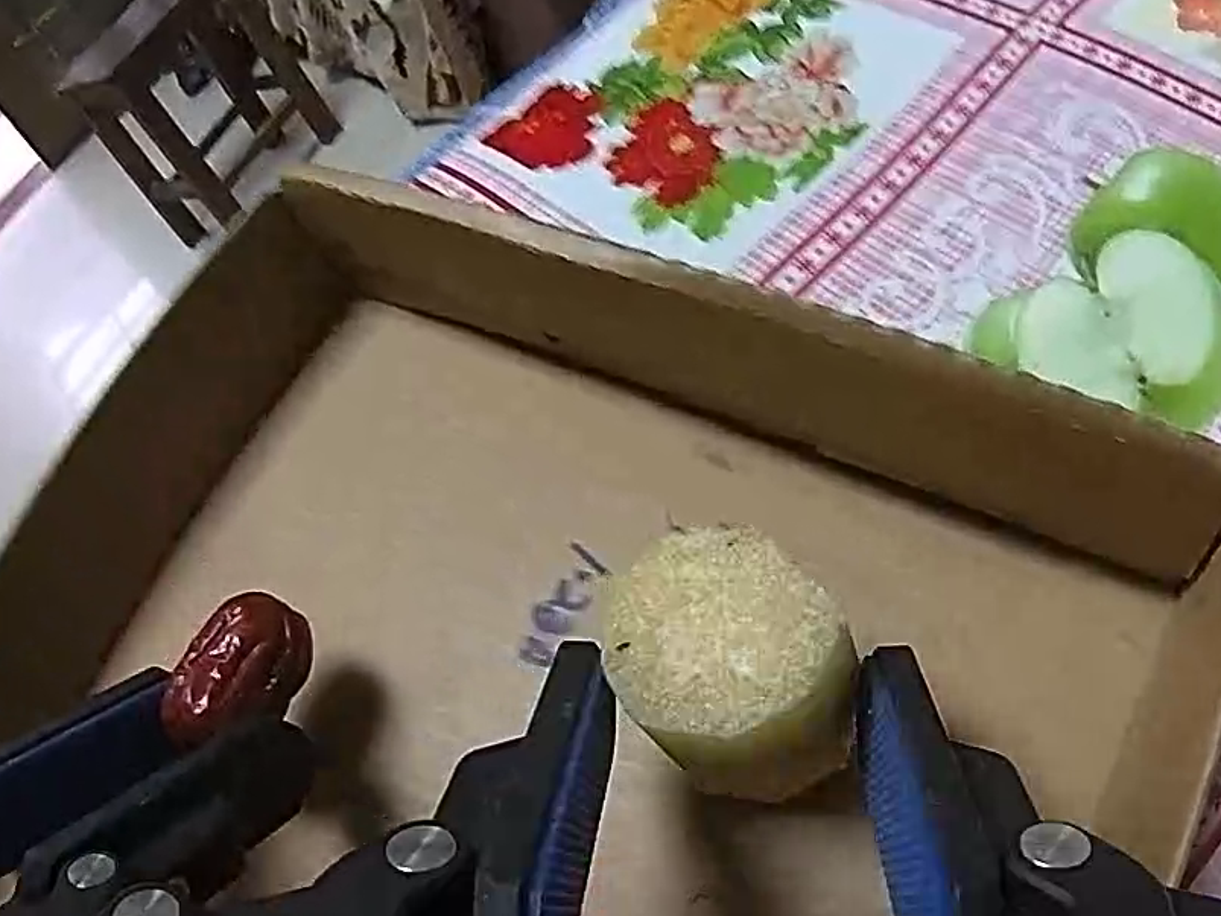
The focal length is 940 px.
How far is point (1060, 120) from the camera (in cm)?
19.7
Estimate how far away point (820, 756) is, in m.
0.12
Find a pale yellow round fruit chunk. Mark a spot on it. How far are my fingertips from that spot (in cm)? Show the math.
Where the fingertips would meet: pixel (736, 688), depth ≈ 12.9 cm
Pale yellow round fruit chunk: pixel (724, 648), depth ≈ 11.1 cm
Forward = object depth - fingertip depth = 11.1 - 12.9 = -1.8 cm
Right of the fingertips ≈ -0.2 cm
Down from the fingertips ≈ -1.0 cm
Total distance = sqrt(forward^2 + right^2 + down^2) = sqrt((-1.8)^2 + (-0.2)^2 + (-1.0)^2) = 2.1 cm
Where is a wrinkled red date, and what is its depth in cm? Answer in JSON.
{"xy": [251, 656], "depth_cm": 13.5}
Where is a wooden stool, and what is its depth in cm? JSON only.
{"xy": [201, 3], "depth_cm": 139.9}
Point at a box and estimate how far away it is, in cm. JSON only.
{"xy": [412, 416], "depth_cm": 19.1}
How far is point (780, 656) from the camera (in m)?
0.11
